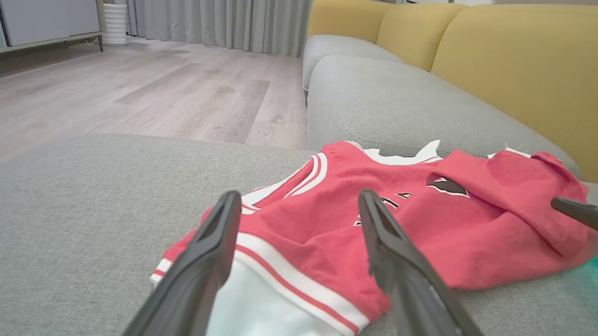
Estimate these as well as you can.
Question: Report the depth value at pixel [71, 49].
a) 1.12 meters b) 0.52 meters c) 2.40 meters d) 0.24 meters
Answer: c)

Question: quick check: pixel [327, 330] or pixel [334, 0] closer to cam?
a) pixel [327, 330] b) pixel [334, 0]
Answer: a)

Question: Tell me the distance from the camera to pixel [164, 17].
a) 4.94 meters b) 3.27 meters
Answer: b)

Question: What's the camera's distance to pixel [183, 94]?
a) 0.85 meters b) 1.74 meters
Answer: b)

